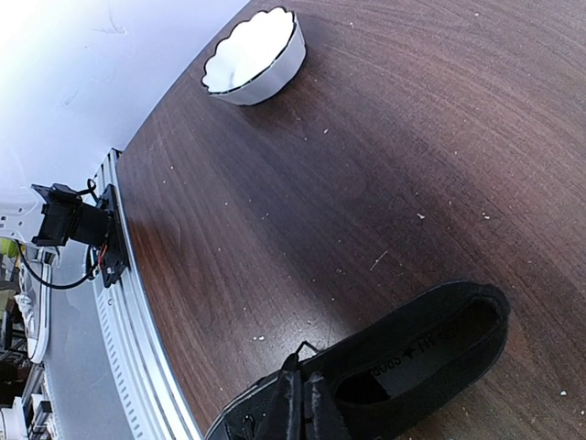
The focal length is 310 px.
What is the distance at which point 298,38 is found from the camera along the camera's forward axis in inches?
11.87

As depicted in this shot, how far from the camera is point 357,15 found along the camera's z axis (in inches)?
12.24

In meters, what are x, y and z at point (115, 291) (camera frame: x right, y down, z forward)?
(-0.267, 0.109, 0.395)

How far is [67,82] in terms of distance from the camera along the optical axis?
1.422 feet

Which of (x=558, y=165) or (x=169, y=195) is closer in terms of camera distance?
(x=558, y=165)

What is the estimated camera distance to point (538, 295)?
0.15 metres

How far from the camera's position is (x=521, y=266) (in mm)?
163

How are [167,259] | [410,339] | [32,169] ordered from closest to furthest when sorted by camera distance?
[410,339] < [167,259] < [32,169]

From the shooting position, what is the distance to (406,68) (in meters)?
0.25

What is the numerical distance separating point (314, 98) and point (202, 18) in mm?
361

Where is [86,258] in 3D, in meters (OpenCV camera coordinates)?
(-0.394, 0.075, 0.485)

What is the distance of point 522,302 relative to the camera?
15.6 centimetres

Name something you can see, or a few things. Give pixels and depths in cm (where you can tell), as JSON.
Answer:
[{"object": "black shoe", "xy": [431, 352], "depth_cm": 14.0}, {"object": "thin lace", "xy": [305, 344]}, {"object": "white scalloped bowl", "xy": [256, 55], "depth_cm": 36.3}, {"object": "arm bases", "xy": [78, 225], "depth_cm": 38.5}]

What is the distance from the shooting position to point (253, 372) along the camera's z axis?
24.2 centimetres

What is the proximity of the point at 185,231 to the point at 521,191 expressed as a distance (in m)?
0.33

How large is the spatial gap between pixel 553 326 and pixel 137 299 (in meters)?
0.43

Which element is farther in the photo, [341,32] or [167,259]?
[167,259]

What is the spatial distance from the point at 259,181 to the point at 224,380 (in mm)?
195
